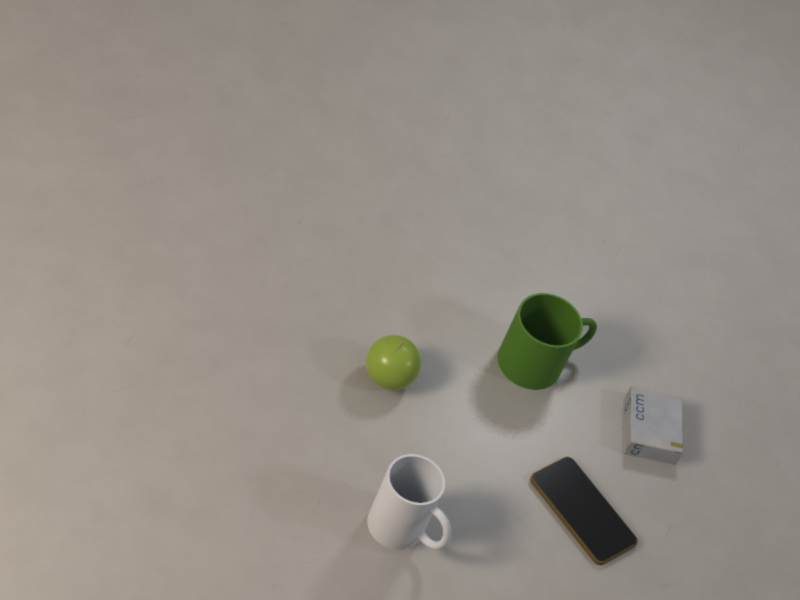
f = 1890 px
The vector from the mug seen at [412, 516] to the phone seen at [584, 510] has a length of 0.26 meters.
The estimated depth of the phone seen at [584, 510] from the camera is 2.33 meters.
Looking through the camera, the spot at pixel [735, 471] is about 2.44 meters away.
